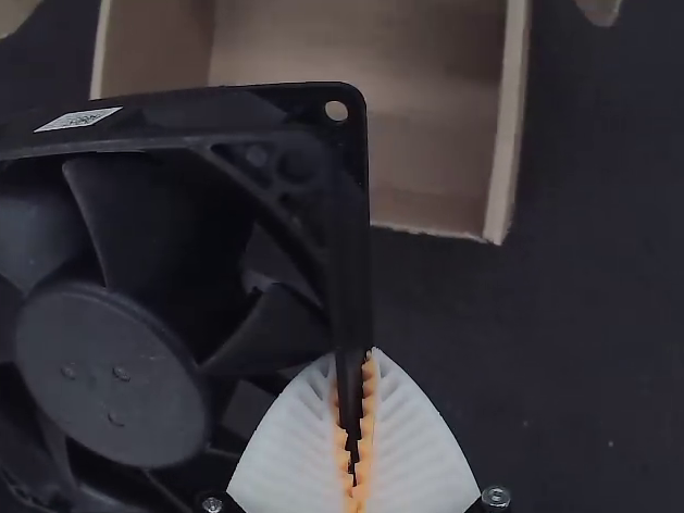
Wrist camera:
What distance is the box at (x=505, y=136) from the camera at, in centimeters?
Roughly 18.1 cm.
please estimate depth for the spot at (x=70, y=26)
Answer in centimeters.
It's about 34.6 cm away.
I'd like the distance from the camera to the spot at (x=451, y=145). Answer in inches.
It's 10.9 in away.
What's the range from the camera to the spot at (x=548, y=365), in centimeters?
28.3 cm.
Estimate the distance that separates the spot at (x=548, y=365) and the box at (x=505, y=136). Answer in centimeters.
roughly 14.7 cm
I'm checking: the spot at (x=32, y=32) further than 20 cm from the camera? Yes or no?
yes
